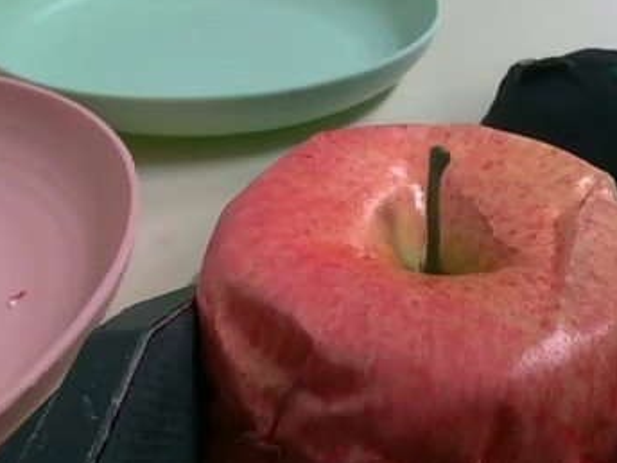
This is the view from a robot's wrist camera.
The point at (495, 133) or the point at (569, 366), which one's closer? point at (569, 366)
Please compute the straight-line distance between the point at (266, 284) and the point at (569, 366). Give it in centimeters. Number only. 3.4
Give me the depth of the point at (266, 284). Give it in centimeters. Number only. 8.1
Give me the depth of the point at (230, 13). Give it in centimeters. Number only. 35.2
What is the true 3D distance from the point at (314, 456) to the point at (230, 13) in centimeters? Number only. 30.9
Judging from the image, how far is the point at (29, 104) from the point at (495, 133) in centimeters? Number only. 17.0
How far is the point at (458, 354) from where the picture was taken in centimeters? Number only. 7.1
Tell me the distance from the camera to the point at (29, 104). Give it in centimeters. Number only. 23.0
